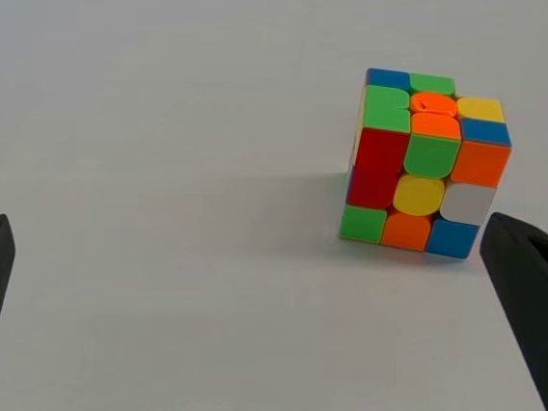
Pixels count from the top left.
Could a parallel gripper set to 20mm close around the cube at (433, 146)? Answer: No.
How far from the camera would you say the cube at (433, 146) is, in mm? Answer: 232mm.
